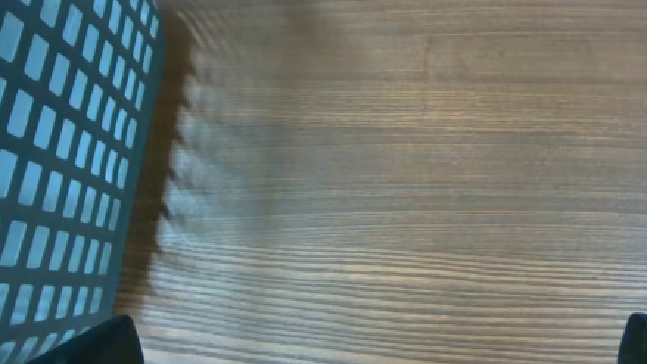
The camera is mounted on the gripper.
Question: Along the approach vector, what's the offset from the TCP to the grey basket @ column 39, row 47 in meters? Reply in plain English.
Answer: The remaining forward travel before the fingers are even with the grey basket is 0.216 metres.

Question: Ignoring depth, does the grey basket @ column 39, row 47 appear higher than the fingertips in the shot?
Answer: Yes.

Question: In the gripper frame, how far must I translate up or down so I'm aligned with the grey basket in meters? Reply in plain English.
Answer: The vertical component of the grey basket's offset from the gripper axis, in the wrist image, is 0.014 metres up.

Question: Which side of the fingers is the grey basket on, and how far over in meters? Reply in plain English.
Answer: With respect to the gripper tips, the lateral displacement of the grey basket is 0.206 metres left.

